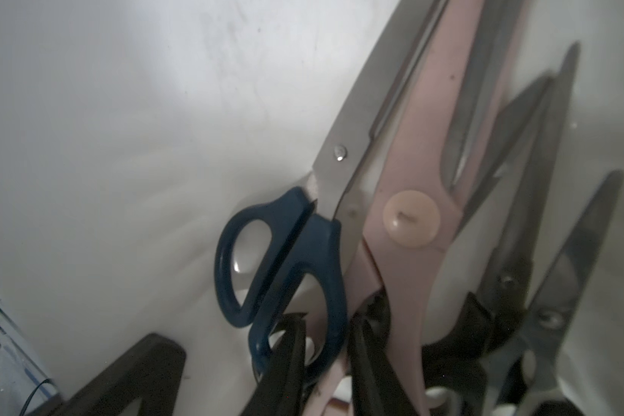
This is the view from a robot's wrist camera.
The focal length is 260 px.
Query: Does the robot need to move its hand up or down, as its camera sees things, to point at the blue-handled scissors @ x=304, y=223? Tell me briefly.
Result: Shift up, then it points at the blue-handled scissors @ x=304, y=223.
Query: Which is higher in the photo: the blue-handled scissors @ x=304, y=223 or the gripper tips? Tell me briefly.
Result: The blue-handled scissors @ x=304, y=223 is higher in the photo.
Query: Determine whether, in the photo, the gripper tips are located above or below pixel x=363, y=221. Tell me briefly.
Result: The gripper tips appear below pixel x=363, y=221 in the photo.
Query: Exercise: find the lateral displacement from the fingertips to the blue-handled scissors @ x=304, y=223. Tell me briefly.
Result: Best guess: 1 cm to the left.
